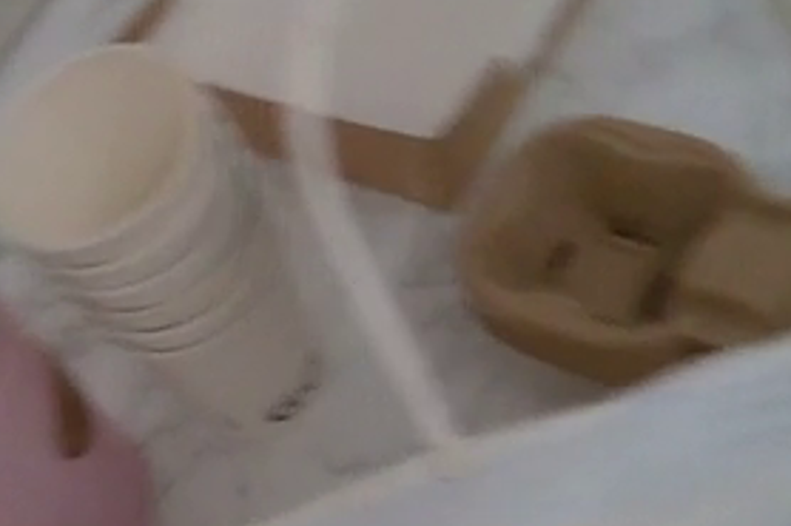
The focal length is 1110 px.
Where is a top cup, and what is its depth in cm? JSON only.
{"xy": [98, 149], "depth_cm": 41.4}
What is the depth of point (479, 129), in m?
0.543
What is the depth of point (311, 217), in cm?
58.2
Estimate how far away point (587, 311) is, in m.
0.460
